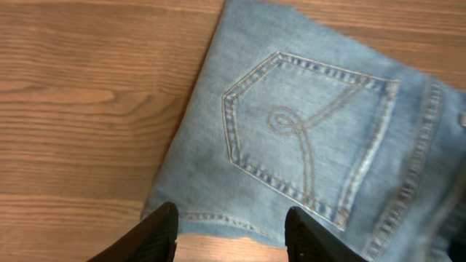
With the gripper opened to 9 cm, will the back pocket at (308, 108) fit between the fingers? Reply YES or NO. NO.
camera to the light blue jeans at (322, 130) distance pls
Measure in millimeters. 266 mm.
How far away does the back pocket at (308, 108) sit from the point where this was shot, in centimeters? 26.3 cm.
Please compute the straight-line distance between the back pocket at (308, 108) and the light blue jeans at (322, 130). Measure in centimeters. 3.0 cm.
